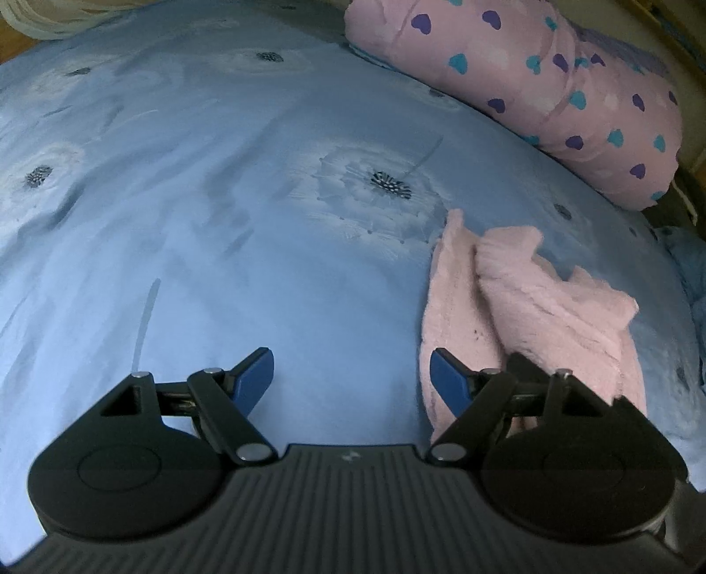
- Please report the distance between the lens and pixel (525, 218).
- 410 mm from the camera.
- Please report the distance between the lens and pixel (298, 181).
- The depth is 300 mm.
- For this image, determine the depth of pixel (264, 134).
- Pixel (264, 134) sits about 331 mm away.
- Please tell me whether pixel (510, 473) or pixel (149, 189) is farther from the camera.
- Pixel (149, 189) is further away.
- Depth-wise, which is further back, pixel (264, 55) or pixel (336, 480)?
- Probably pixel (264, 55).
